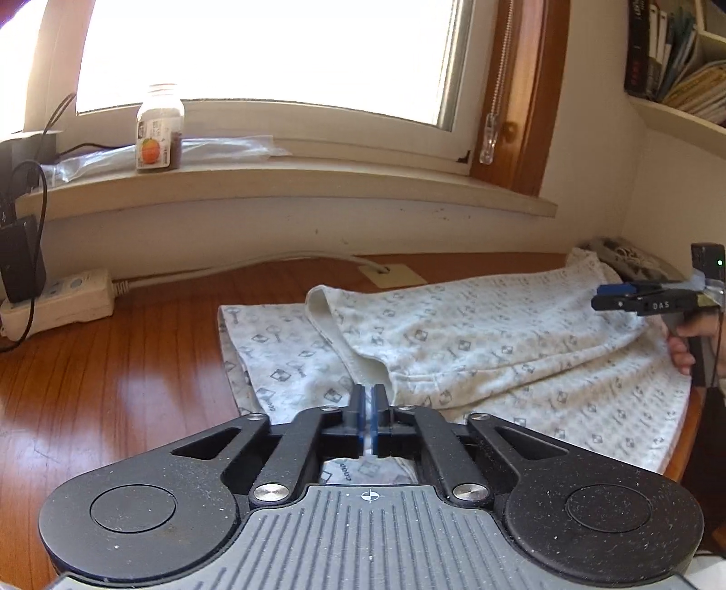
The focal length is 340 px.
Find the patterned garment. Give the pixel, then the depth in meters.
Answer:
(477, 336), 0.263 meters

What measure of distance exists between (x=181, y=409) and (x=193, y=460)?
0.439 ft

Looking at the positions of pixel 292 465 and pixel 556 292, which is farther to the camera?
pixel 556 292

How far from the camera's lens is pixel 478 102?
492mm

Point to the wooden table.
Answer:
(114, 377)

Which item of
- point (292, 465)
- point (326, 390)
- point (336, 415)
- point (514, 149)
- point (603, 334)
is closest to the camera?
point (292, 465)

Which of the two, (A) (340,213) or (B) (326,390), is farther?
(A) (340,213)

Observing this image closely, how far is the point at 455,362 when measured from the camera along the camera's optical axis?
0.234 m

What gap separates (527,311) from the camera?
337 millimetres

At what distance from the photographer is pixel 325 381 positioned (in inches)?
7.81

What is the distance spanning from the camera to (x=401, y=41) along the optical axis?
410 millimetres

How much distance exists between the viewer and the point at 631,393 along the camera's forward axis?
0.238 m

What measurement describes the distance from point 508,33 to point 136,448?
713 millimetres

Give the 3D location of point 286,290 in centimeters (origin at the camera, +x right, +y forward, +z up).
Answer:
(-8.2, 32.0, 1.9)

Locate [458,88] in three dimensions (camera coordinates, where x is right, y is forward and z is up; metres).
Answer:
(0.148, 0.470, 0.374)

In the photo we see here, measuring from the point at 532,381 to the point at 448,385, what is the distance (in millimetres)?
79

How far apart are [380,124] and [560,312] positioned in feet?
1.167

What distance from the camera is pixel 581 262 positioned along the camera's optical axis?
21.24 inches

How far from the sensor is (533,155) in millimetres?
472
